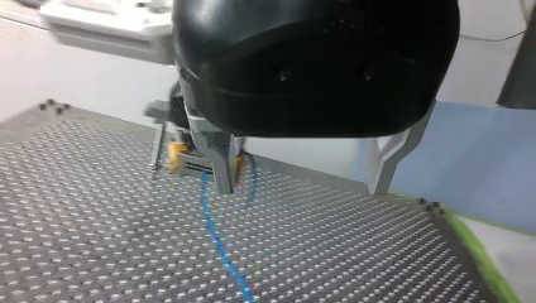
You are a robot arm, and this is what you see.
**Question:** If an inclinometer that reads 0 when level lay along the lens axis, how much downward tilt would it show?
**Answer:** Approx. 22°.

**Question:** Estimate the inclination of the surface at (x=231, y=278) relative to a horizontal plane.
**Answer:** Approx. 0°.

